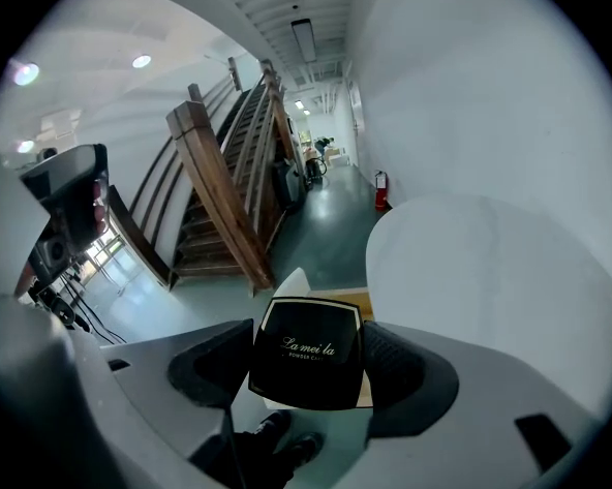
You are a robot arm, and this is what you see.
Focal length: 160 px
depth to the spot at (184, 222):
1.74 metres.
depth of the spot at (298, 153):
2.66 metres.
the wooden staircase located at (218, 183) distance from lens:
0.71 metres.
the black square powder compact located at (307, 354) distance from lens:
0.09 metres.
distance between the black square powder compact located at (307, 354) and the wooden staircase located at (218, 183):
0.86 metres.
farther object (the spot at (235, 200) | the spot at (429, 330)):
The spot at (235, 200).
